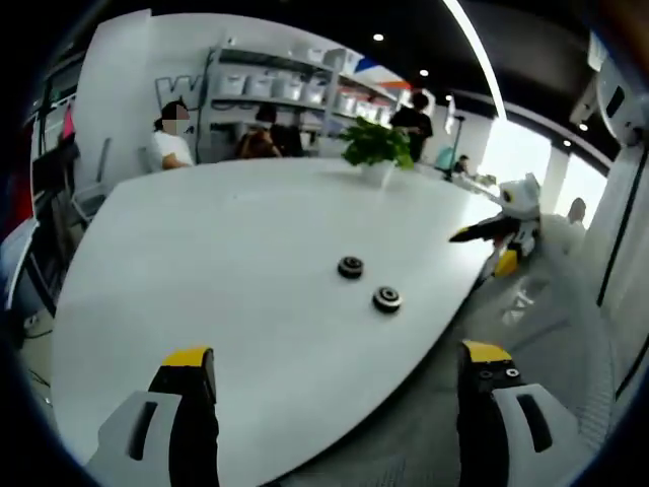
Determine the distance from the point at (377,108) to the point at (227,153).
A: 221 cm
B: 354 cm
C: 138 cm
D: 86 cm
A: 221 cm
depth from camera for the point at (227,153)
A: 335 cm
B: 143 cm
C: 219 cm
C: 219 cm
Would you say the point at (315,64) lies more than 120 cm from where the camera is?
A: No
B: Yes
B: Yes
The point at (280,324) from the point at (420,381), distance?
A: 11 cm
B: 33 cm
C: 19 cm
C: 19 cm
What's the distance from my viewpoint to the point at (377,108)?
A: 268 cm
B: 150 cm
A: 268 cm
